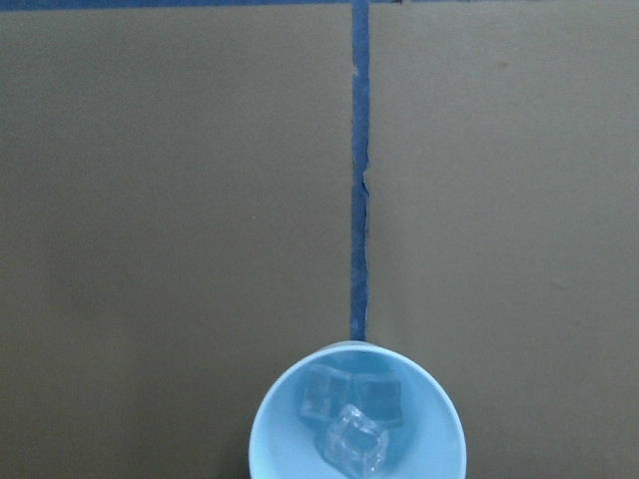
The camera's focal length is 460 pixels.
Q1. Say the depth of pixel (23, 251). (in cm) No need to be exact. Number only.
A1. 26

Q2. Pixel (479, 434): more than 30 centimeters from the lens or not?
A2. No.

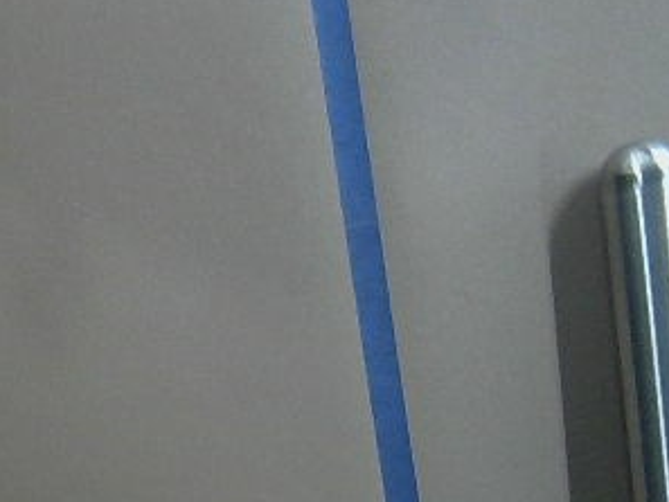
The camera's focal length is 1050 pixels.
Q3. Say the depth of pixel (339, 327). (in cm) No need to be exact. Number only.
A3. 31

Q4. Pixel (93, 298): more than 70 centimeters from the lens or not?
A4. No.

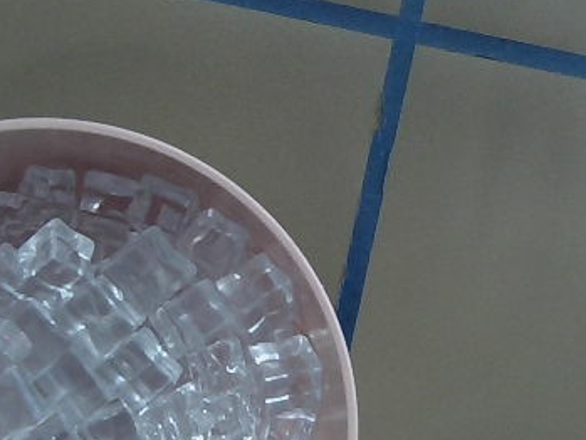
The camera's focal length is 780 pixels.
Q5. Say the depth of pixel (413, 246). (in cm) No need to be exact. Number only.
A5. 34

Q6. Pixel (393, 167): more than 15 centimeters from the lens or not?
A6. Yes.

